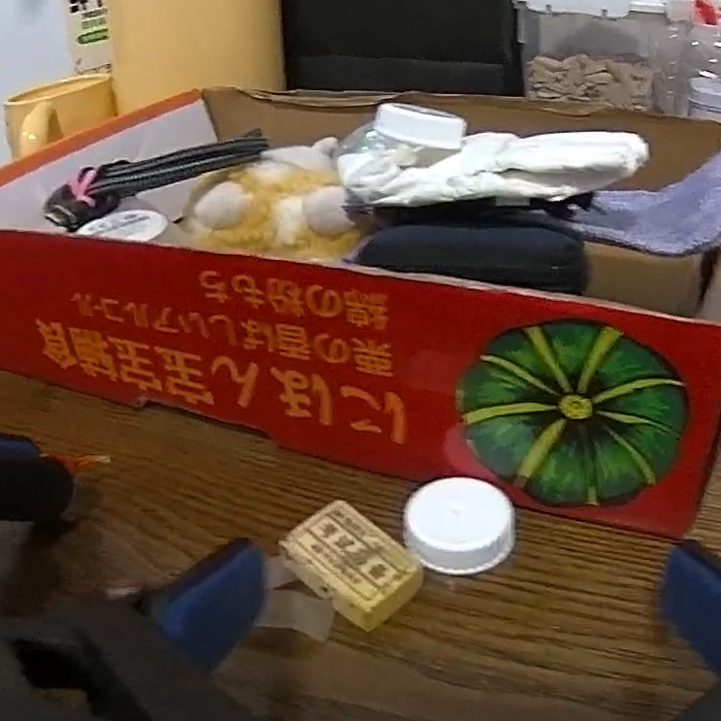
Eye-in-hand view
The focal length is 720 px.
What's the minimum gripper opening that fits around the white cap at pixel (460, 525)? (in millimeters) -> 30 mm.
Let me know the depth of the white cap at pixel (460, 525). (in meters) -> 0.188 m.
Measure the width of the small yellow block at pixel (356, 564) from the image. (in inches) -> 0.9 in.
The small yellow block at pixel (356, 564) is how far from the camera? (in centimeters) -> 17.3 cm.
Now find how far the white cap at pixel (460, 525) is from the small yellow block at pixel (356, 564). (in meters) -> 0.030 m.
